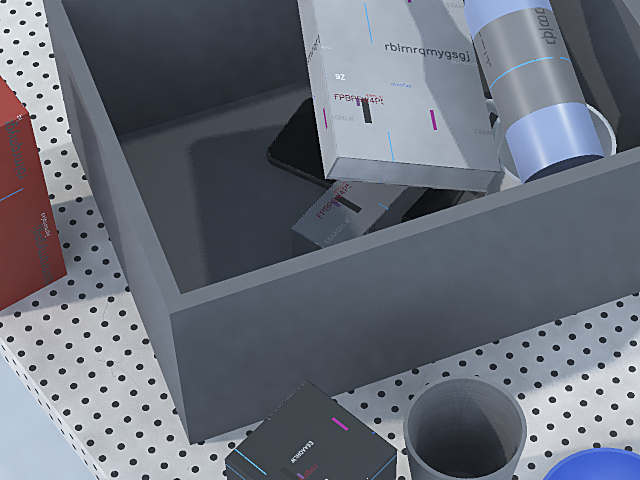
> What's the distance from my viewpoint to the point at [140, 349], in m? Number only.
1.30
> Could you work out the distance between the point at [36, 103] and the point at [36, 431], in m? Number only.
0.74
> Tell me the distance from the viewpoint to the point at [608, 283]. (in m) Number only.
1.29
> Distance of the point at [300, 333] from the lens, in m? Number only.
1.19
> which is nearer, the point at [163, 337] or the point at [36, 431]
point at [163, 337]
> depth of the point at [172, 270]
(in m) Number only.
1.34
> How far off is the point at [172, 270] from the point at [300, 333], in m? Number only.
0.18
